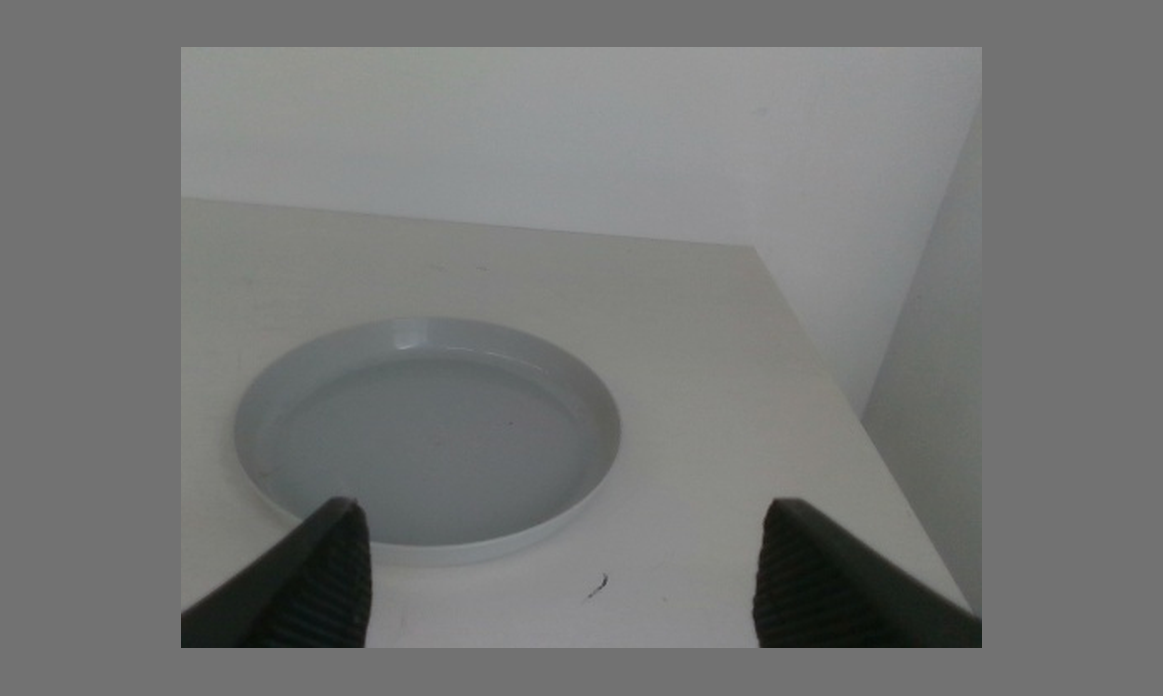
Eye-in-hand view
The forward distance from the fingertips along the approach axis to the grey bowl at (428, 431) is 10.0 inches.
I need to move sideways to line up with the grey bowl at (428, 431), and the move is 2.4 inches to the left.
